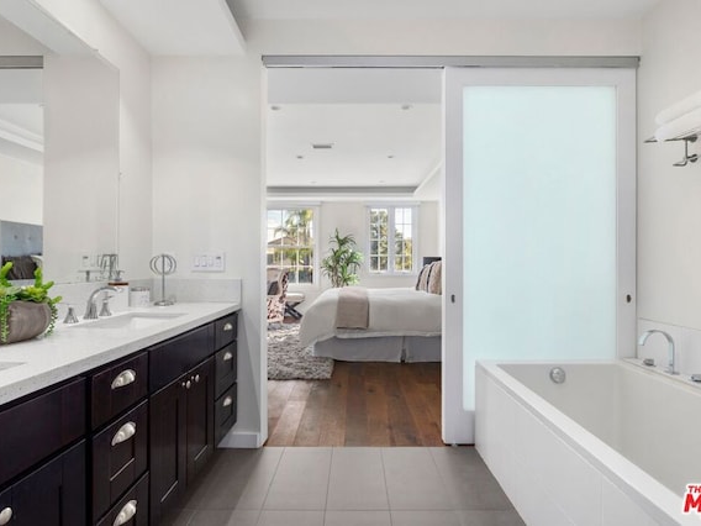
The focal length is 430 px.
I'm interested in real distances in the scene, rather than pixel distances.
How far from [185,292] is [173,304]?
12cm

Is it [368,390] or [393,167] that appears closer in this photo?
[368,390]

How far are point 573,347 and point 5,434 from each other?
9.00 ft

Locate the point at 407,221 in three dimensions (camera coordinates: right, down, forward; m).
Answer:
(1.16, -0.83, 8.77)

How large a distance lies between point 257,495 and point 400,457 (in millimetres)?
834

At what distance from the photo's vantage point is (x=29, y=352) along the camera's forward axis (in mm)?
1245

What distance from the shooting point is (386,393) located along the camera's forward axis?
364 centimetres

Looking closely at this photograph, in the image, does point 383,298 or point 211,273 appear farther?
point 383,298

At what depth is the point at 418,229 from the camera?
872cm

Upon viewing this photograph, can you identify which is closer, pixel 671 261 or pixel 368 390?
pixel 671 261

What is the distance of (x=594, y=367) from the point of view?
249 centimetres

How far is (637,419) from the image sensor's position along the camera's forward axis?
2.24 m

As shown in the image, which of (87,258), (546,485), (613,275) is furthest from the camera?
(613,275)

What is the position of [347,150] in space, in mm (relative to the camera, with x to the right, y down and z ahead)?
(-40, -1443, 5555)

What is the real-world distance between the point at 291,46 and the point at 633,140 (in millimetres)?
2115

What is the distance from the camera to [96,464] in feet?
4.04

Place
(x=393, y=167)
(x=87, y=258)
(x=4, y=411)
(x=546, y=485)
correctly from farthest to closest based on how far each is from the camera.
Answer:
(x=393, y=167) → (x=87, y=258) → (x=546, y=485) → (x=4, y=411)

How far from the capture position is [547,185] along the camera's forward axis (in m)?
2.66

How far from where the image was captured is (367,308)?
4689mm

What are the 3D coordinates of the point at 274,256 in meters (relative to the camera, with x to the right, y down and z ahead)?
(-1.51, -0.13, 8.65)

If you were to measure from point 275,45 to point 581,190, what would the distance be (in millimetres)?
2045

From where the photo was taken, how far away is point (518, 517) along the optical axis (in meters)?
1.89

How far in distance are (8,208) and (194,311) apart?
921 millimetres
